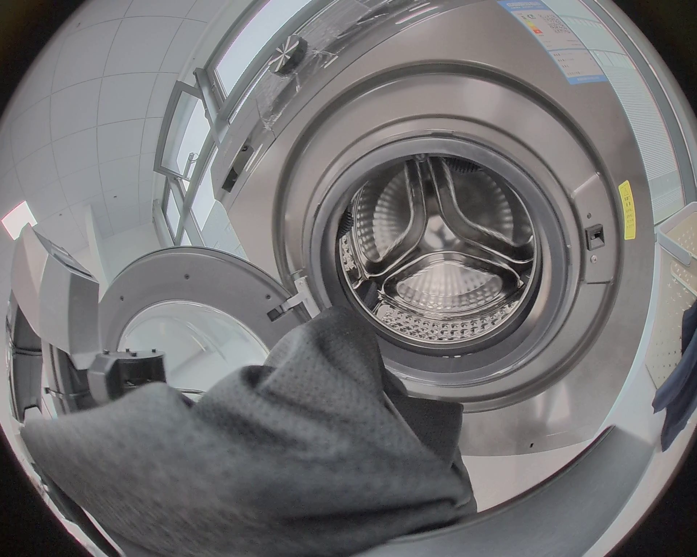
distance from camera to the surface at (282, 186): 0.239m
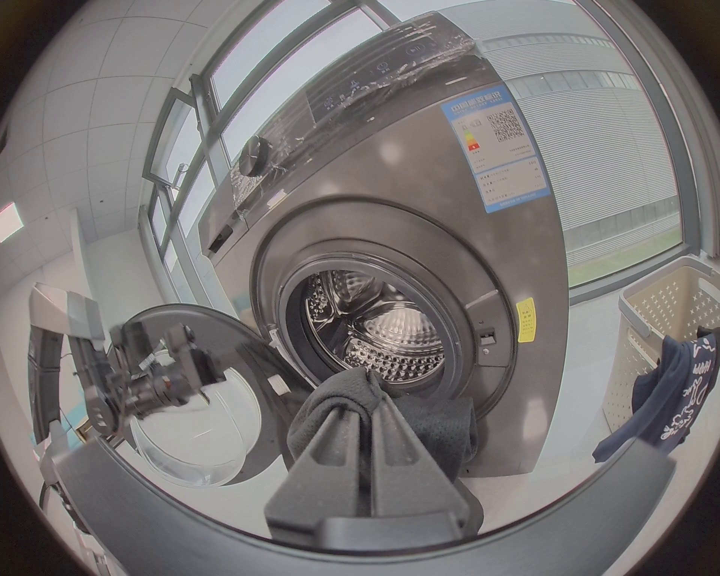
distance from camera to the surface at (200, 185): 1.439m
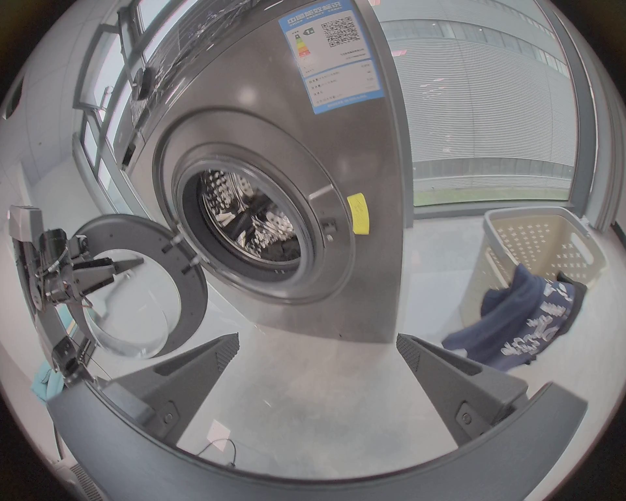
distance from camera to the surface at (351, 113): 0.127m
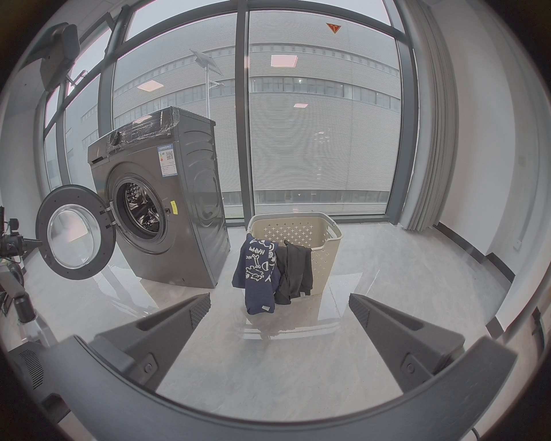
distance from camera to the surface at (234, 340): 0.494m
